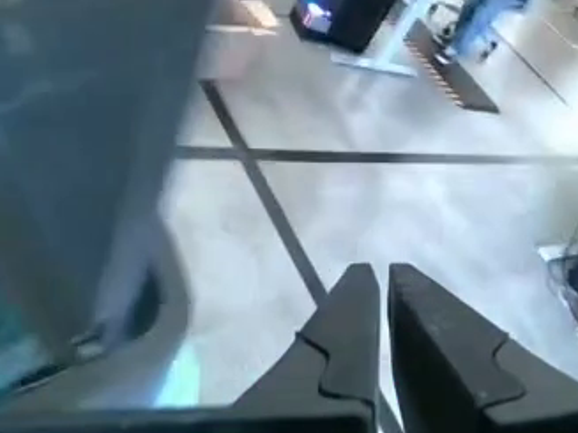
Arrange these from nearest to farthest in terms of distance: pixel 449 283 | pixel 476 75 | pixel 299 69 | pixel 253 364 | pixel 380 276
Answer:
pixel 380 276
pixel 253 364
pixel 449 283
pixel 299 69
pixel 476 75

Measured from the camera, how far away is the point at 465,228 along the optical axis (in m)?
2.682

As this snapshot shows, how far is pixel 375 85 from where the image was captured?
3.347 metres

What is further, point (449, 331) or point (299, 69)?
point (299, 69)

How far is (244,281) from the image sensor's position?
74.48 inches

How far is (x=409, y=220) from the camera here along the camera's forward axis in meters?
2.539

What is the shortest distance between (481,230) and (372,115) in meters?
0.856

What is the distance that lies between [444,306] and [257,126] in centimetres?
250.4

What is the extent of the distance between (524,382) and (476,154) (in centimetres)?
340.6

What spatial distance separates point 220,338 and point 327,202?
0.874 meters

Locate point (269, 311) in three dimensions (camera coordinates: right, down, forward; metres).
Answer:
(-0.058, 0.303, 1.847)

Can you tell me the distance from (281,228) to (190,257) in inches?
16.57

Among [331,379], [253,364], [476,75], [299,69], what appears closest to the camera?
[331,379]

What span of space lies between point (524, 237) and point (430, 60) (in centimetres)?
165.0

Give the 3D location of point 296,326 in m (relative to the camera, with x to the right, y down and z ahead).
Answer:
(0.027, 0.350, 1.853)

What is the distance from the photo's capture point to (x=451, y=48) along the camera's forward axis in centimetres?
419.3

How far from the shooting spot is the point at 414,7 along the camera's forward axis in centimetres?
328.2

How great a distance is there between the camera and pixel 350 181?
8.384 feet

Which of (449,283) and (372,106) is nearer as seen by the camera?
(449,283)

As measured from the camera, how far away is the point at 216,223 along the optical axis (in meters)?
2.017

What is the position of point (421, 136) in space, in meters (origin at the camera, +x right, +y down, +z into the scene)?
(0.747, -0.447, 3.151)

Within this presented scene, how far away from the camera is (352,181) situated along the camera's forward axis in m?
2.562

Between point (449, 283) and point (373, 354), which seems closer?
point (373, 354)
